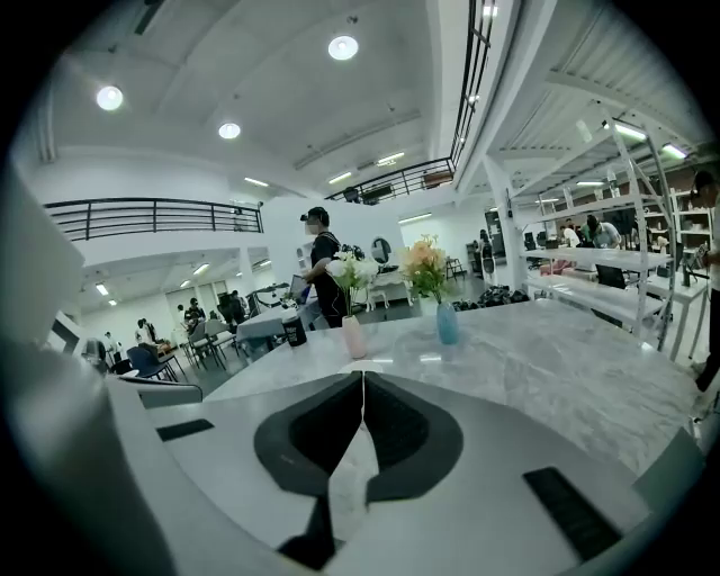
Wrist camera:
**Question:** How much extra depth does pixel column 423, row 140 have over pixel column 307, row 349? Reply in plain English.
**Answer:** In this image, pixel column 423, row 140 is behind pixel column 307, row 349 by roughly 3.8 m.

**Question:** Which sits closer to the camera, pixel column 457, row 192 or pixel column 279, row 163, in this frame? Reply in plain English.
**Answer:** Of pixel column 457, row 192 and pixel column 279, row 163, the shallower in depth is pixel column 457, row 192.

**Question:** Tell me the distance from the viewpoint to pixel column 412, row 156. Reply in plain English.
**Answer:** The depth at pixel column 412, row 156 is 4.7 m.

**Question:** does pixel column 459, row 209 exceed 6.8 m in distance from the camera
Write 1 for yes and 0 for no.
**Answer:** 0

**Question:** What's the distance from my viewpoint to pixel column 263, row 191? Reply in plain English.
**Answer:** Along the camera's viewing axis, pixel column 263, row 191 is 4.8 m out.

